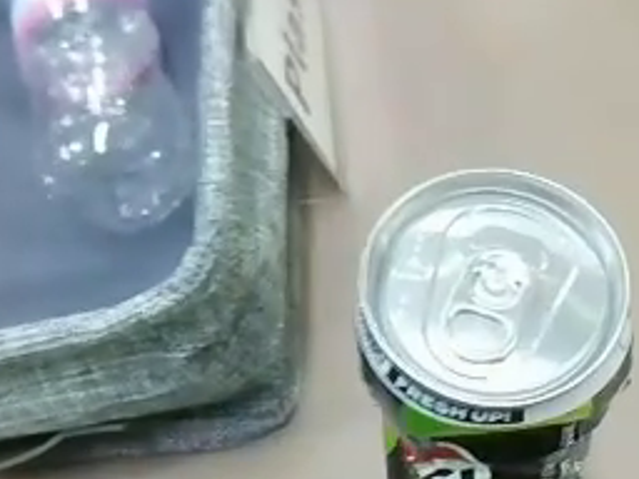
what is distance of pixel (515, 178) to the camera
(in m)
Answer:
0.185 m.
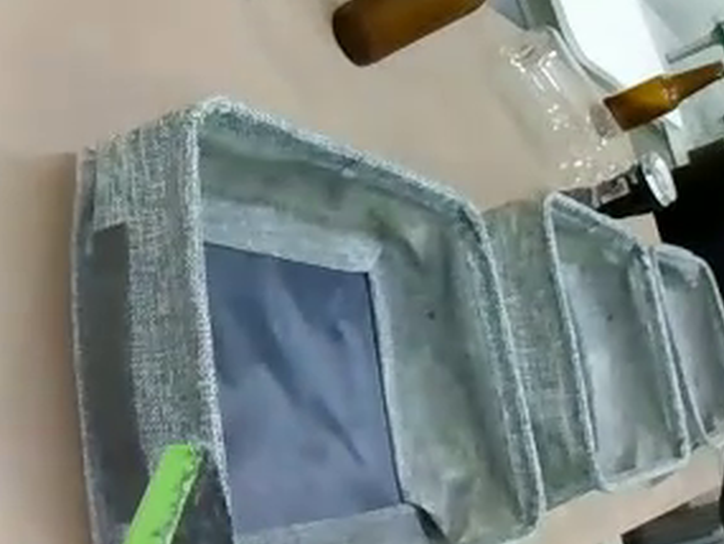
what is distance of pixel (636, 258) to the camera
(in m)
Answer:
0.876 m.
